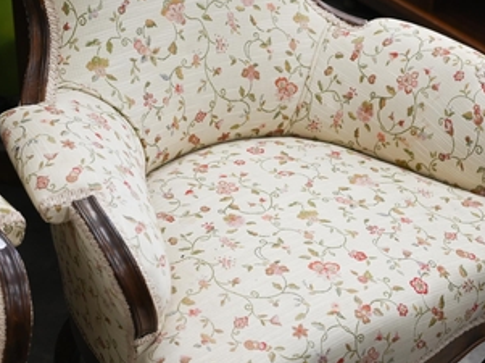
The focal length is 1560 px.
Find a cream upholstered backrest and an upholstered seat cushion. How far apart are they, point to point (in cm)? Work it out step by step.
Cream upholstered backrest: pixel (181, 41), depth ~ 225.1 cm
Upholstered seat cushion: pixel (313, 283), depth ~ 205.4 cm
Gap in the image plane ~ 39.2 cm
Depth gap = 225.1 - 205.4 = 19.7 cm
Total distance = sqrt(gap in the image plane**2 + depth gap**2) = sqrt(39.2**2 + 19.7**2) = 43.9 cm
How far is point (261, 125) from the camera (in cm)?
237.5
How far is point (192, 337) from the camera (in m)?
1.97
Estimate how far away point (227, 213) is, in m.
2.17
